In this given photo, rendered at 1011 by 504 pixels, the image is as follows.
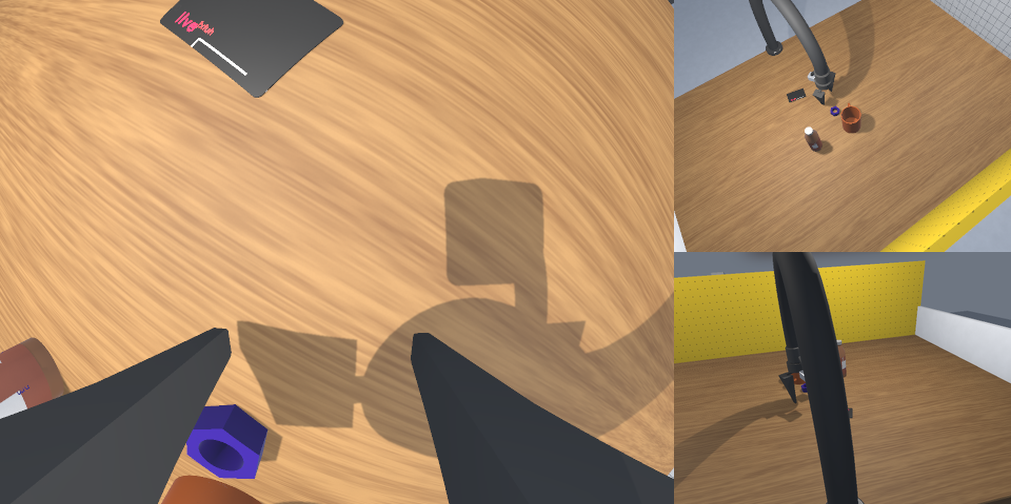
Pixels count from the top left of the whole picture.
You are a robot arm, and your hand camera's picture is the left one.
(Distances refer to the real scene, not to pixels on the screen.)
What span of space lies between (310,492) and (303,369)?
10.0 centimetres

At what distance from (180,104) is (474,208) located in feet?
0.455

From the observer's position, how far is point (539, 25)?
96 mm

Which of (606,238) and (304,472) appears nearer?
(606,238)

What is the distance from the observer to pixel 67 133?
11.0cm

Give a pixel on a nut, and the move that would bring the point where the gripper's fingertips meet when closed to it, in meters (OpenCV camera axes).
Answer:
(229, 431), offset (-0.043, 0.047, 0.002)

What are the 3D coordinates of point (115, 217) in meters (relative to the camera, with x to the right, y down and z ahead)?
(-0.112, -0.018, 0.117)

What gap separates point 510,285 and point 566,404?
10.9 centimetres

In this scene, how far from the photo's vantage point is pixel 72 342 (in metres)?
0.130

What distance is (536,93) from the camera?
4.07 inches

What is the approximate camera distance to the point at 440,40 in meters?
0.101

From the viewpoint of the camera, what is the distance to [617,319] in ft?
0.393

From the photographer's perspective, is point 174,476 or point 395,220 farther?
point 174,476

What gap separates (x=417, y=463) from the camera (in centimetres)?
13.5

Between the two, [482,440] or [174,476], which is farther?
[174,476]

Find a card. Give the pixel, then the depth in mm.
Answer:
(252, 35), 102 mm

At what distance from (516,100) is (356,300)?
11.8 cm

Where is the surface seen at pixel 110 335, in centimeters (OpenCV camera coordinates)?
(-13.0, 4.8, 12.8)

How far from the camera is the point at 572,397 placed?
128mm
